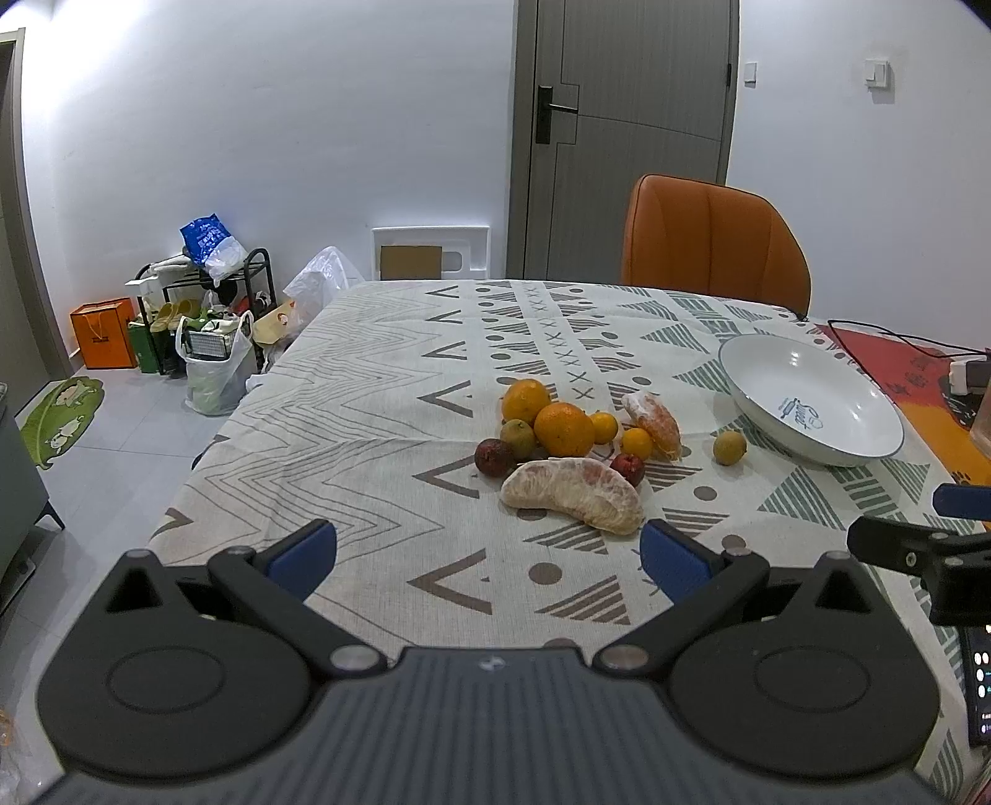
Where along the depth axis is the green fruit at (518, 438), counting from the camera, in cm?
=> 30.9 cm.
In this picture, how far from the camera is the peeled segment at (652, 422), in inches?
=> 12.3 in.
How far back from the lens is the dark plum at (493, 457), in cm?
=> 29.7 cm.
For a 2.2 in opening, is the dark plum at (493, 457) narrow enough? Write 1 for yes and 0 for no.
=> 1
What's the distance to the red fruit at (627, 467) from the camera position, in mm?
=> 292 mm.
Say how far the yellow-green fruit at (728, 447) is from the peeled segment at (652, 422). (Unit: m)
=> 0.066 m.
